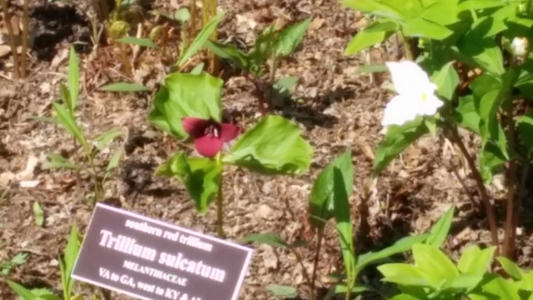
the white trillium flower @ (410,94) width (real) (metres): 0.07
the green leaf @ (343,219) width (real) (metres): 0.02
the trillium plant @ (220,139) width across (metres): 0.19
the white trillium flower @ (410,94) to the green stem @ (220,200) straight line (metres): 0.28
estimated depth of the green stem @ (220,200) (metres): 1.46
